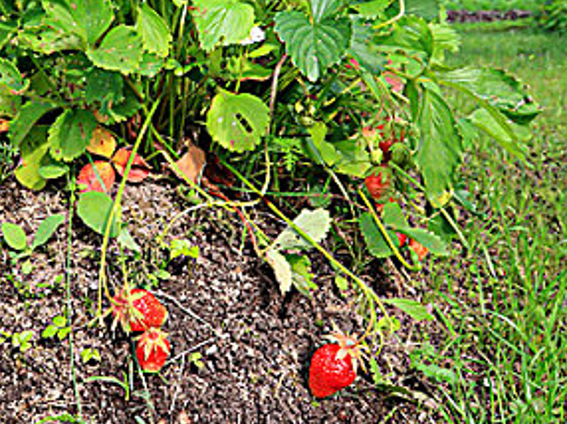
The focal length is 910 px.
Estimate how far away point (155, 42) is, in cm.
56.9
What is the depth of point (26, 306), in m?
0.59
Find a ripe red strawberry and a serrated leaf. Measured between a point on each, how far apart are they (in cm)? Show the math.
Ripe red strawberry: pixel (334, 367), depth ≈ 55.9 cm
Serrated leaf: pixel (437, 141), depth ≈ 53.7 cm
Gap in the image plane ≈ 15.0 cm
Depth gap = 55.9 − 53.7 = 2.2 cm
Distance = √(gap in the image plane² + depth gap²) = √(15.0² + 2.2²) = 15.2 cm
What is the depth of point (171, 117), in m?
0.64
